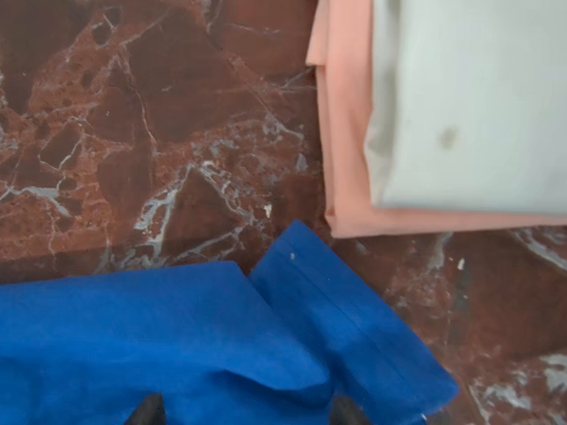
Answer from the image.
The answer for where the cream tee at pixel x=522, y=82 is vertically in the image relative to the peach tee at pixel x=341, y=152 is up.
Direction to move the gripper sideways, toward the peach tee at pixel x=341, y=152: right.
Looking at the cream tee at pixel x=522, y=82, you'd find the gripper off to the left in this shot.
